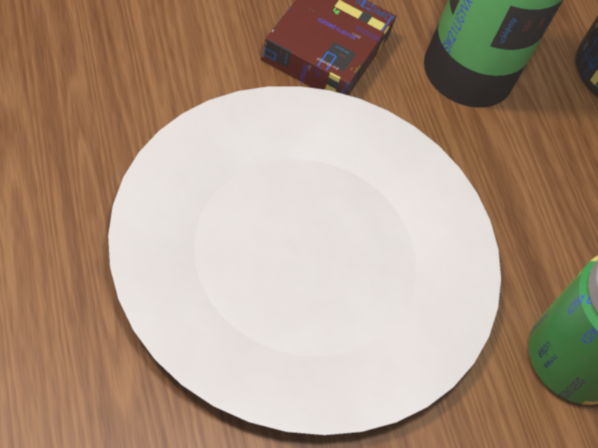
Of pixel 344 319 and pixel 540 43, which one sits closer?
pixel 344 319

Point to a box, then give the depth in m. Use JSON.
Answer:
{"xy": [328, 42], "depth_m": 0.746}

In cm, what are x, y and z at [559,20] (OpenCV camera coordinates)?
(22.4, -17.5, 84.0)

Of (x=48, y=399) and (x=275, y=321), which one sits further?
(x=275, y=321)

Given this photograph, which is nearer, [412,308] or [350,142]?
[412,308]

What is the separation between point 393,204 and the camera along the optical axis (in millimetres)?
706

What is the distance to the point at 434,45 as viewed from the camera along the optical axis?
0.760 m

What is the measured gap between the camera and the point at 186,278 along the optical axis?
0.644 meters

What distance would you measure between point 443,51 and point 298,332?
255 mm

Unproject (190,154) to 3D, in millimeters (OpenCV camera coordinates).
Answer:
(-76, -49, 688)

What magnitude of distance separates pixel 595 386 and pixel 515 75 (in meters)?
0.254

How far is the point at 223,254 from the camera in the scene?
66.1cm

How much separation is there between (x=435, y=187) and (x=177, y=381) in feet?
0.776

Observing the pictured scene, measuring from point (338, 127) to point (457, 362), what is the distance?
0.651ft

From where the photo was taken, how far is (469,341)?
646 millimetres

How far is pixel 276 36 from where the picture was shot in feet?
2.426

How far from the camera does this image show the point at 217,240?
26.21 inches

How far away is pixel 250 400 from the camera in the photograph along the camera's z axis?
59.9 cm
